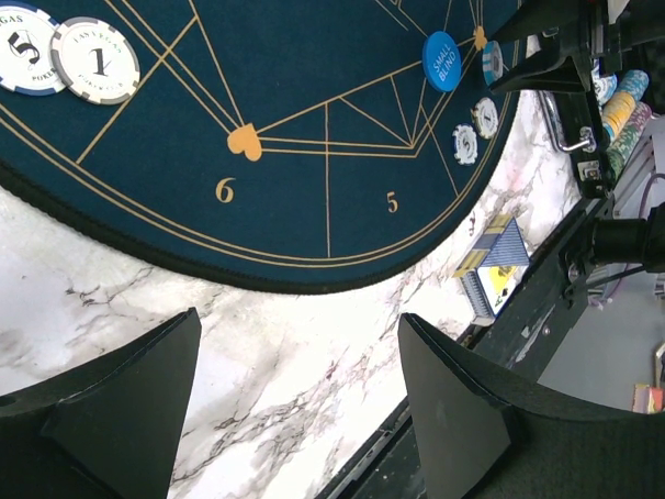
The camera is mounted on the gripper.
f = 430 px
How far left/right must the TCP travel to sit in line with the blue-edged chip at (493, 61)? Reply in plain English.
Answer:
Centering the tool tip on the blue-edged chip at (493, 61) calls for a sideways translation of 0.169 metres to the right.
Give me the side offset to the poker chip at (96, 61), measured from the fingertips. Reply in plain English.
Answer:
Relative to the jaws, the side-to-side position of the poker chip at (96, 61) is 0.101 metres to the left.
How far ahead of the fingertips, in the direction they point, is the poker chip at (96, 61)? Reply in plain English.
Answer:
Only counting the approach direction, the poker chip at (96, 61) is forward of the fingertip plane by 0.130 metres.
